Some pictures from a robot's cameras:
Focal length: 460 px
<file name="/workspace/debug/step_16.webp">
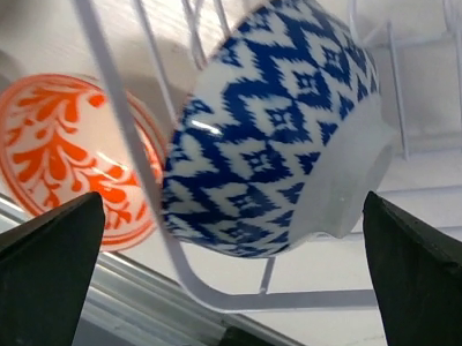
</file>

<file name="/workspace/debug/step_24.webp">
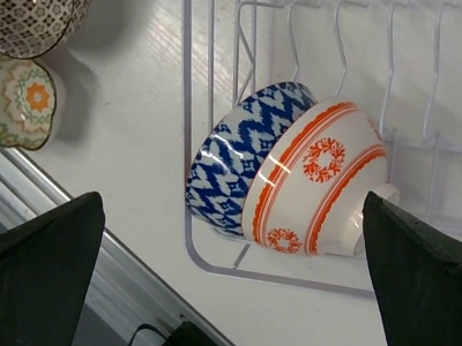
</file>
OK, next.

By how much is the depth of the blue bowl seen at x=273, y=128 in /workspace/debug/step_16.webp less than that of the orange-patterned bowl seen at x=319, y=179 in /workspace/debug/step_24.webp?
10.6 cm.
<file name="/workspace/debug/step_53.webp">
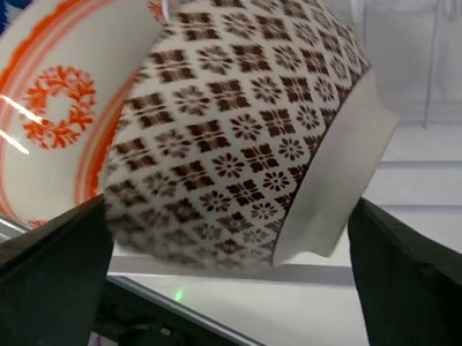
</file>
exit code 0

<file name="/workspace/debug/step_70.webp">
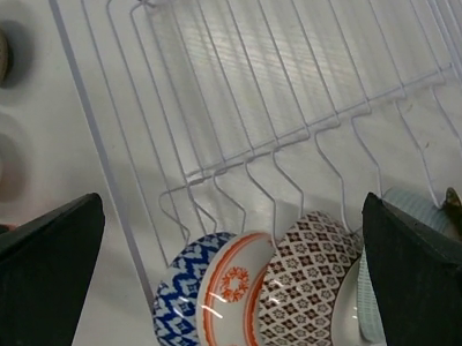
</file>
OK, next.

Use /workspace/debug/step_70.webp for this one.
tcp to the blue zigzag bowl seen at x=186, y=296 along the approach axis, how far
5.7 cm.
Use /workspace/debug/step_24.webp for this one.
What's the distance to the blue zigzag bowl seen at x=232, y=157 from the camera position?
26.4 cm.
